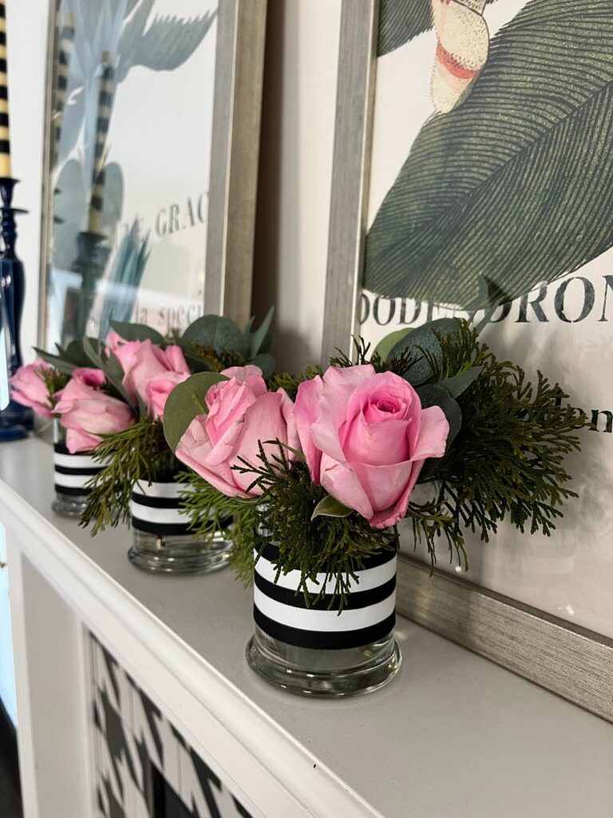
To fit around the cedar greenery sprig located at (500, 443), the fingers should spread 9.1 cm.
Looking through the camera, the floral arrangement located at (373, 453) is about 48.9 cm away.
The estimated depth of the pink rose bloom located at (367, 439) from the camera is 48.6 cm.
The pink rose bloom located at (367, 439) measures 7.7 cm across.
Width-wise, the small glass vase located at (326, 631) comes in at 7.5 cm.
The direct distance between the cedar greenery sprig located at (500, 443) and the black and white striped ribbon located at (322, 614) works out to 13.1 cm.
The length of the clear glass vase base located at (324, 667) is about 8.3 cm.
